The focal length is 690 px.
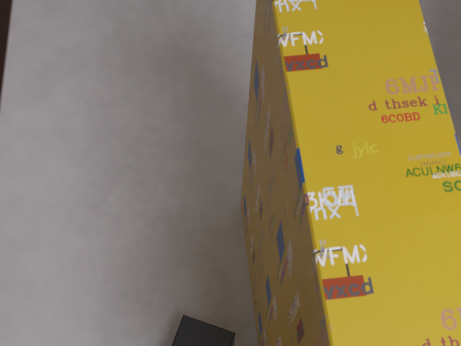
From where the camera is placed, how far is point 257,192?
37.4cm

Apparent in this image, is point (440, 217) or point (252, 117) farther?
point (252, 117)

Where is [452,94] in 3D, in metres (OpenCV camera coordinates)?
(0.180, -0.063, 0.558)

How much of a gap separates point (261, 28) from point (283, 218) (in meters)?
0.080

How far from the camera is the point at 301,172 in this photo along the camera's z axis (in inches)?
8.77

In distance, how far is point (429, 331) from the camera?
0.202m

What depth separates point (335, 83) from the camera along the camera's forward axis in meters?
0.236

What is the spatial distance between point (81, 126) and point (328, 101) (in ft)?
1.123

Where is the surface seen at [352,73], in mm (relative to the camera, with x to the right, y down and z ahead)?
(42, -34, 238)

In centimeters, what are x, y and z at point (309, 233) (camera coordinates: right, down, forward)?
(2.5, 1.9, 21.8)

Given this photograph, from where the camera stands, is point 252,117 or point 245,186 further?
point 245,186

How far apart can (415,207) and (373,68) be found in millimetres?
52

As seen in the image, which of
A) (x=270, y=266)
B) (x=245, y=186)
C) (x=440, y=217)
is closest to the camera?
(x=440, y=217)

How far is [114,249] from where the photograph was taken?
500mm

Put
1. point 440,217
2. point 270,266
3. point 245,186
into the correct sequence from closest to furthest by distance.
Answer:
point 440,217 < point 270,266 < point 245,186

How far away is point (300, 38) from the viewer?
244 millimetres

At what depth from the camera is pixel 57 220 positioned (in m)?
0.509

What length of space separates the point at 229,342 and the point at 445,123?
0.829 ft

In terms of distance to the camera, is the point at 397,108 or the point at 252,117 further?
the point at 252,117

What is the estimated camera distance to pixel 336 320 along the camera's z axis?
0.665 feet

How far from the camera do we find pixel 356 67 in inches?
9.41

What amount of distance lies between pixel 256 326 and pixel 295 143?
26.8 centimetres

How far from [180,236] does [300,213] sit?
282 mm
